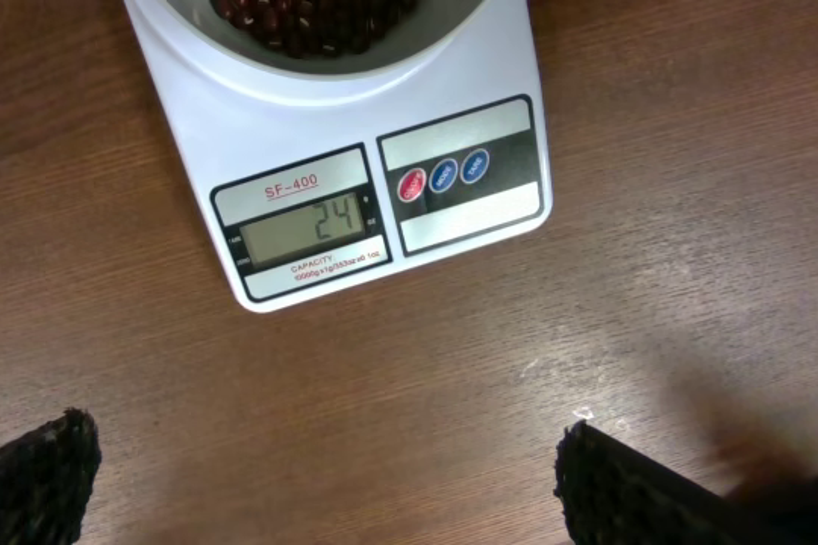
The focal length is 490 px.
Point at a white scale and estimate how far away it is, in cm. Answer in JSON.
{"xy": [355, 188], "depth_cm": 21.3}
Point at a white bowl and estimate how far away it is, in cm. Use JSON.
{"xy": [294, 82], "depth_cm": 18.5}
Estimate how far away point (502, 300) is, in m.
0.254
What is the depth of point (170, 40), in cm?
18.5
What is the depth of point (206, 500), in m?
0.268
